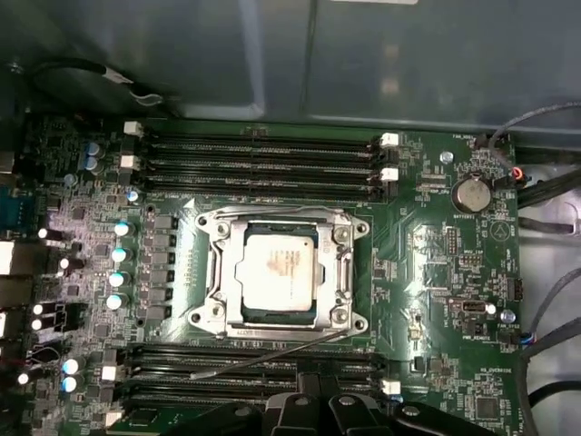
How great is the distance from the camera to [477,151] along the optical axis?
0.730 ft

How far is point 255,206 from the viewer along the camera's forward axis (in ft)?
0.703

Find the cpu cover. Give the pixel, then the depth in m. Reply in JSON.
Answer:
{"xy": [342, 272], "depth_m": 0.205}

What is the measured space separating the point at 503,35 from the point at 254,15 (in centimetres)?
9.5

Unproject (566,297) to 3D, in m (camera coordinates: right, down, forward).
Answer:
(0.175, 0.047, 0.225)

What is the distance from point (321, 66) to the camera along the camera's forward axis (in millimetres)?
163

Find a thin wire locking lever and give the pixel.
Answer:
[273, 355]

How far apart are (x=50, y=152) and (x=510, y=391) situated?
308 millimetres

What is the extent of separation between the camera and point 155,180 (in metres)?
0.213

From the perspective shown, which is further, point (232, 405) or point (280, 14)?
point (280, 14)

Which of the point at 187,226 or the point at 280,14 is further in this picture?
the point at 187,226

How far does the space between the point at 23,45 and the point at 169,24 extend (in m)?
0.070

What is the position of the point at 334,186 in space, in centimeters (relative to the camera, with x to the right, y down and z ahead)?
(2.6, -2.2, 21.6)

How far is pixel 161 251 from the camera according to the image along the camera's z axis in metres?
0.207

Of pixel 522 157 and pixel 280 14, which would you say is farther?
pixel 522 157

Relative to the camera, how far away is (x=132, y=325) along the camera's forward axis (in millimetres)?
205

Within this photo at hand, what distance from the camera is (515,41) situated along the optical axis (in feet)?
0.456

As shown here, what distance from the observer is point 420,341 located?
0.207 meters

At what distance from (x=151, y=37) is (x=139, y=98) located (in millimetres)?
55
